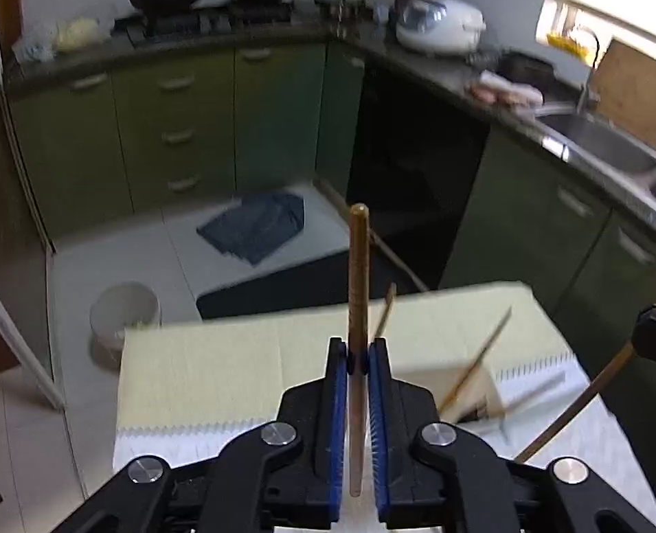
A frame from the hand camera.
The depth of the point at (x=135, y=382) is 18.1 inches.
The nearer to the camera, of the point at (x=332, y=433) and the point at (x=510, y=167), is the point at (x=332, y=433).
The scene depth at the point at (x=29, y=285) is 46.1 inches.
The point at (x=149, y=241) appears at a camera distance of 67.1 inches.
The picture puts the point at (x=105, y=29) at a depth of 57.3 inches.
